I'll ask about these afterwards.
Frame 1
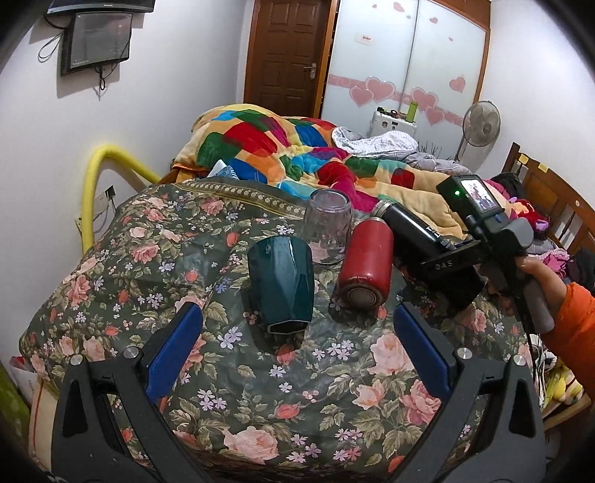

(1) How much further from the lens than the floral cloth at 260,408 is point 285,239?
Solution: 2.7 inches
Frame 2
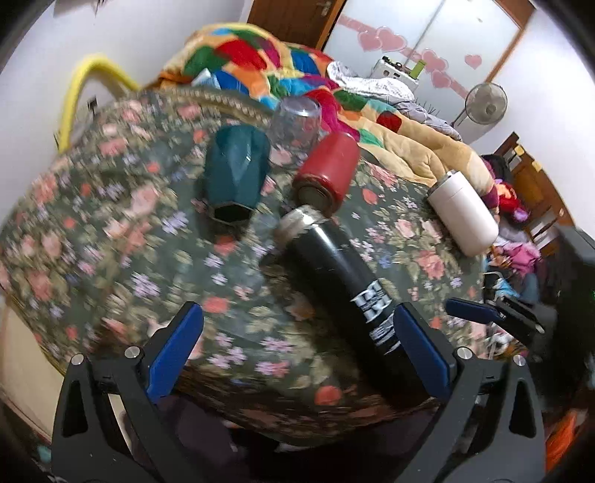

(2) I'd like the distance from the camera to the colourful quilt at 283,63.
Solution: 26.2 inches
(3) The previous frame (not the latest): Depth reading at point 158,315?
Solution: 10.4 inches
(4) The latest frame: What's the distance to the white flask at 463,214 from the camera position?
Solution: 11.3 inches
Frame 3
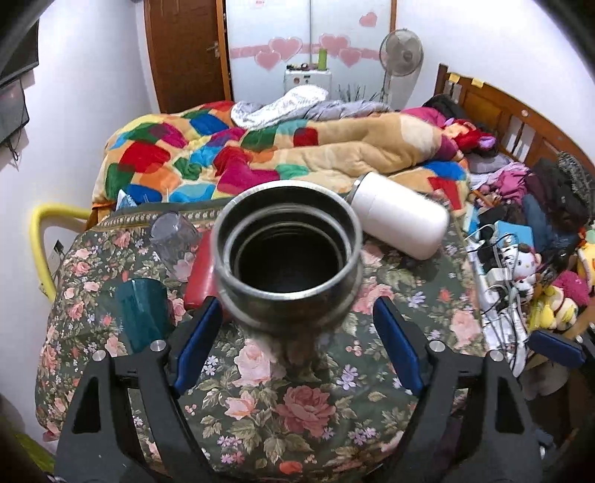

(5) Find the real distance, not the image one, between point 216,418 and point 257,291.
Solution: 8.9 inches
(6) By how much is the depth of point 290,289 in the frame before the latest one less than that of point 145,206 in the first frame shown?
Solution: 9.2 inches
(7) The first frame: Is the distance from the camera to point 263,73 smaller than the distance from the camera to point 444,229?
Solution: Nope
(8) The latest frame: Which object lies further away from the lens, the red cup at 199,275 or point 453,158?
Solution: Point 453,158
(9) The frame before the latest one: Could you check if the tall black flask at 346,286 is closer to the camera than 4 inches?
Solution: Nope
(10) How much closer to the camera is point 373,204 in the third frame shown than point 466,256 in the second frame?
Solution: 1.9 inches
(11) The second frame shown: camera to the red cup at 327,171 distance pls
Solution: 8.9 inches
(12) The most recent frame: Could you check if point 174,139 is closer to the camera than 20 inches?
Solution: Nope
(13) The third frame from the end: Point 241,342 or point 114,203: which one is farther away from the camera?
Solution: Point 114,203
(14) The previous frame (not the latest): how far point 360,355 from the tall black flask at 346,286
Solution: 2.7 inches
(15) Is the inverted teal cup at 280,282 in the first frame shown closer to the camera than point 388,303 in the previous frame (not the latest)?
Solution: Nope
